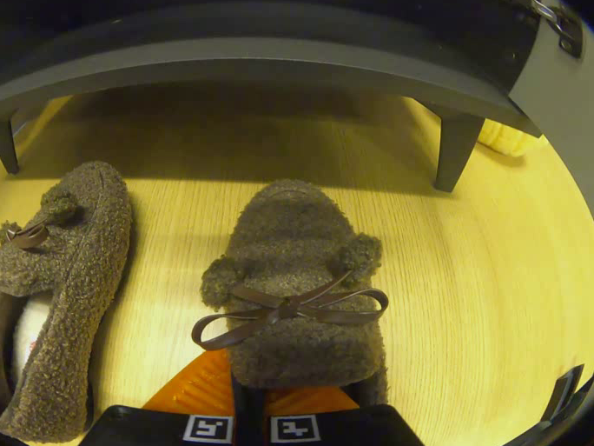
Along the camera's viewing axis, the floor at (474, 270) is 20.2 centimeters out.
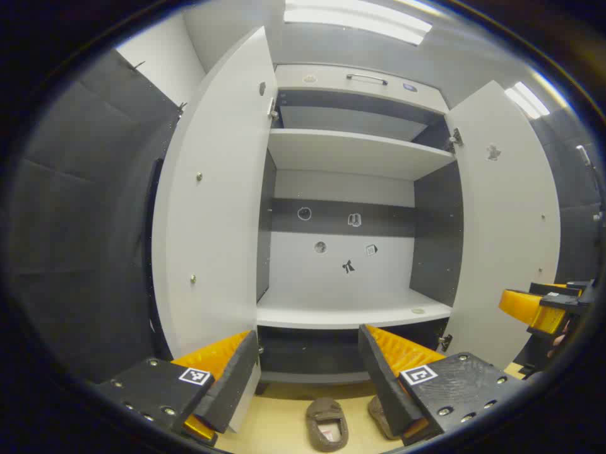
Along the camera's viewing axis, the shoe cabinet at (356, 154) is 48.1 centimeters out.
